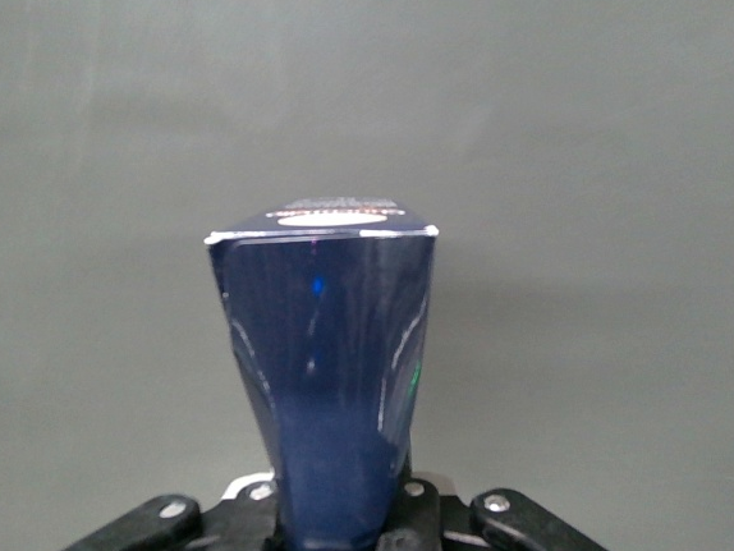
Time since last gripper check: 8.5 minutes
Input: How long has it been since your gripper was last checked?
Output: 8.5 minutes
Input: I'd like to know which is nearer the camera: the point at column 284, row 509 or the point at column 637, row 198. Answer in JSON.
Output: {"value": "point at column 284, row 509"}
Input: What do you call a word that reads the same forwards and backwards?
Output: a palindrome
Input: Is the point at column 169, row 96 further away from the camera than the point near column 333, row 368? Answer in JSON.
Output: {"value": true}
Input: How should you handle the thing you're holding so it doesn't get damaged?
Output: grip gently, avoid crushing it
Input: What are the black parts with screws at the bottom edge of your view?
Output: the gripper's fingers
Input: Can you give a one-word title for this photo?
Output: Grasped
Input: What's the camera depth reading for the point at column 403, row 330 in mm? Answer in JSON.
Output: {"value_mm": 94}
